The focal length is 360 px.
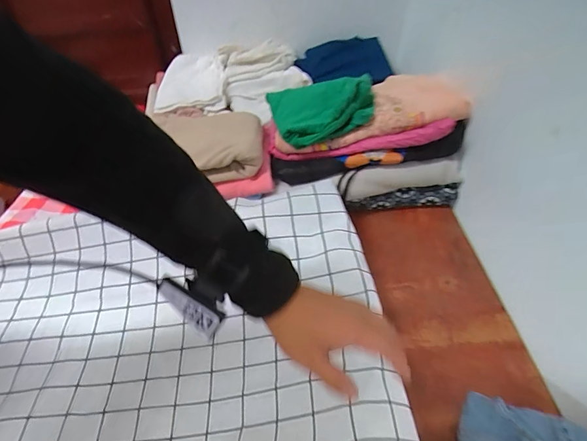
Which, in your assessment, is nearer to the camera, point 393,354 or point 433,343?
point 393,354

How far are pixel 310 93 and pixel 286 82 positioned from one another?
0.485 ft

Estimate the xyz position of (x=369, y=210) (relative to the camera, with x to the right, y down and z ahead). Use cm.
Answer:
(15.2, -2.0, 72.4)

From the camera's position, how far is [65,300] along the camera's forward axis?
0.61 meters

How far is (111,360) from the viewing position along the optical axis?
1.772 feet

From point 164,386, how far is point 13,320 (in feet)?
0.95

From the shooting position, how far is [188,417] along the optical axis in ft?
1.57

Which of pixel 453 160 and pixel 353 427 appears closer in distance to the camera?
pixel 353 427

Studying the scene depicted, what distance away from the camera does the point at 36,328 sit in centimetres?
57.5

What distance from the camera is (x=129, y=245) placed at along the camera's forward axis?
63.1cm

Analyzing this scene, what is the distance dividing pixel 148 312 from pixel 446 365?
46.3cm

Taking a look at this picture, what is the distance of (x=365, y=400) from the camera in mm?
418

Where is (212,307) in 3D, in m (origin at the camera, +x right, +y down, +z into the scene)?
(-0.075, 0.081, 0.339)

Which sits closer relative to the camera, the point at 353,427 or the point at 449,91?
the point at 353,427

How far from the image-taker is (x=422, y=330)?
56.5cm

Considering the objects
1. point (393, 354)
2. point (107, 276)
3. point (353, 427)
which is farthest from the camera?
point (107, 276)

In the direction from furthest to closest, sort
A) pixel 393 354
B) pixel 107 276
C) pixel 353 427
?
pixel 107 276 > pixel 353 427 > pixel 393 354

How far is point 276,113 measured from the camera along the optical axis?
0.74 meters

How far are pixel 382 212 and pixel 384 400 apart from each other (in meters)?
0.39

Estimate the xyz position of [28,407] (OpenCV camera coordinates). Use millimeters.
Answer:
(-356, 252, 489)

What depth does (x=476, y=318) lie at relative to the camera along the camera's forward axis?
0.58m

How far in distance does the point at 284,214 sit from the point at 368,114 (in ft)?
0.78

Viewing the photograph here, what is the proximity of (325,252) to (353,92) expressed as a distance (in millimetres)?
308
